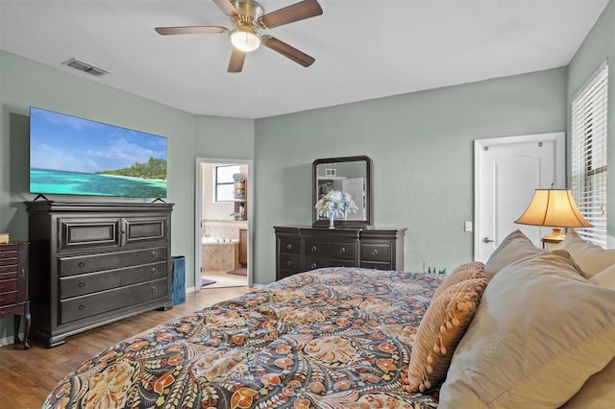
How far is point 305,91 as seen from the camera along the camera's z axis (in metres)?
4.25

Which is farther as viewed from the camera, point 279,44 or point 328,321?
point 279,44

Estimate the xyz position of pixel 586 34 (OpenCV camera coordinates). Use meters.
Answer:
(2.31, -1.41, 2.77)

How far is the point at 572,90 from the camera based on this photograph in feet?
10.6

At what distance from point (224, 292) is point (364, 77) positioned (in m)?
3.63

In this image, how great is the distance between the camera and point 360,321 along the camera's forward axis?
158 centimetres

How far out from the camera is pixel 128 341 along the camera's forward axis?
4.26 feet

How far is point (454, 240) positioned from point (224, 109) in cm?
364

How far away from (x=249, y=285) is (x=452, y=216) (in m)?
3.27

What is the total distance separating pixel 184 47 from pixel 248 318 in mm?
2616

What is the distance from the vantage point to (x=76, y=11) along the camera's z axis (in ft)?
8.27

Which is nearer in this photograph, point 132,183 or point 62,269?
point 62,269

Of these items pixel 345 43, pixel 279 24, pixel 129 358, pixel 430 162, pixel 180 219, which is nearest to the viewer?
pixel 129 358

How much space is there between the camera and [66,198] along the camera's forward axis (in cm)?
360

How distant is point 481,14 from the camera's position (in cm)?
252

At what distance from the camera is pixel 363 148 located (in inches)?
180

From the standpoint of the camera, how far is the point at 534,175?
11.7ft

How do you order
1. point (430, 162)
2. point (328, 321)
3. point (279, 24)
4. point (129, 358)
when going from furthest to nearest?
1. point (430, 162)
2. point (279, 24)
3. point (328, 321)
4. point (129, 358)

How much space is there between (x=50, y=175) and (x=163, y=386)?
3.28m

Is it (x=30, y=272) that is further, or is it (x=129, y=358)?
(x=30, y=272)

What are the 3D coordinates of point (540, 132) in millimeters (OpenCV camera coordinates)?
(2457, -755, 3520)

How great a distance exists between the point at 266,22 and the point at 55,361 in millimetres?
3178

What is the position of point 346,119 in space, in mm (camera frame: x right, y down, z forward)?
(549, -1200, 4711)
